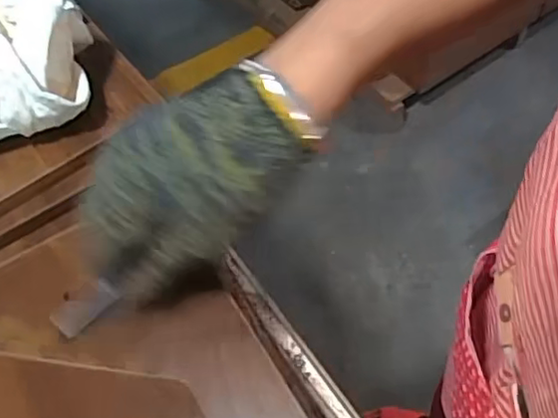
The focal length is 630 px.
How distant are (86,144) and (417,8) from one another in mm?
266

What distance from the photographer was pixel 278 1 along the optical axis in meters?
1.892

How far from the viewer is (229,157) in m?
0.302

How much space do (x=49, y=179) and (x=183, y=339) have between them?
17.9 cm

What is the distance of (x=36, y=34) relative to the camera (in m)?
0.444

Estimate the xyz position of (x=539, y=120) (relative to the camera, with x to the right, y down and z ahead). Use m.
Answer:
(0.688, -0.232, 1.607)

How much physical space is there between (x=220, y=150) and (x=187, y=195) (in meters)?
0.026

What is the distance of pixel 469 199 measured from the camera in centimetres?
156.4

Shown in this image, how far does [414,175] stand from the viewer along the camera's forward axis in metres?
1.551

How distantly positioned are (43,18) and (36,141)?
0.087 m

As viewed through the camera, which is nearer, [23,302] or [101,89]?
[23,302]

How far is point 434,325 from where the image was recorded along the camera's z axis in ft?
4.772

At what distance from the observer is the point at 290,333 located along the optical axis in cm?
44.7

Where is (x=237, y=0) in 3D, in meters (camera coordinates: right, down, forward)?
(-0.124, -0.666, 2.037)

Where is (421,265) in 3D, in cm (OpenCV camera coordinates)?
(34.6, 13.4, 148.8)

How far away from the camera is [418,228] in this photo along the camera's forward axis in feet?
4.997

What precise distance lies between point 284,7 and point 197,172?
169.0 centimetres

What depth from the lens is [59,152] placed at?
0.473 m
